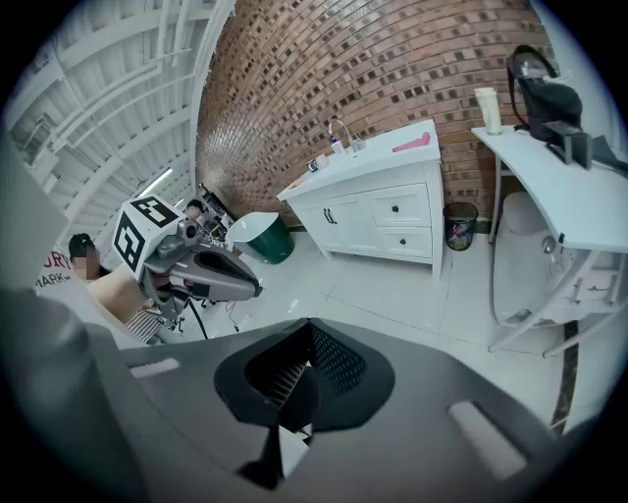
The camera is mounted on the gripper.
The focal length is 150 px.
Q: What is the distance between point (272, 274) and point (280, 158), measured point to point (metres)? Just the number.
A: 1.38
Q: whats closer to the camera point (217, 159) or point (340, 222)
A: point (340, 222)
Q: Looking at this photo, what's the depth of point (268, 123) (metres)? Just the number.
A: 1.11
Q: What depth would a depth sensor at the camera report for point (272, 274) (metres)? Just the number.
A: 1.88
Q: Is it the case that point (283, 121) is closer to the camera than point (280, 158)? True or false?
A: true
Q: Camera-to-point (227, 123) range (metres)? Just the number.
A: 1.30
